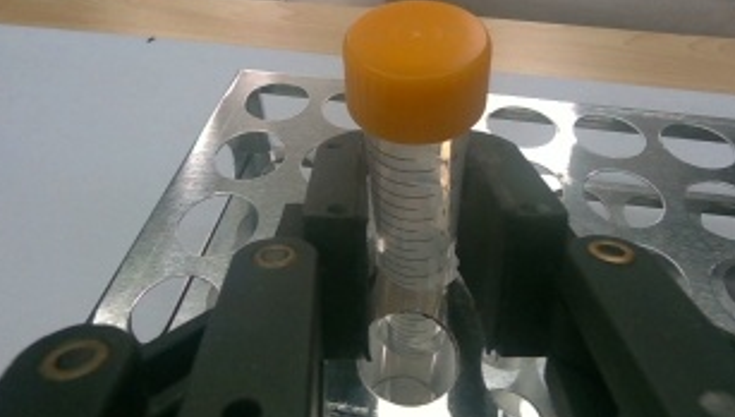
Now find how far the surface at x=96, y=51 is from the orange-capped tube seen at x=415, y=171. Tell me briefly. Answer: Close to 30.4 cm.
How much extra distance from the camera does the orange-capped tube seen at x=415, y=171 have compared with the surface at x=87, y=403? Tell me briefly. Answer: Approximately 2.1 cm.
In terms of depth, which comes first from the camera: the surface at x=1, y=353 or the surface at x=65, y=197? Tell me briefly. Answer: The surface at x=1, y=353 is nearer.
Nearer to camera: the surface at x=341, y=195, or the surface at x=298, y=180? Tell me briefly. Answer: The surface at x=341, y=195 is nearer the lens.
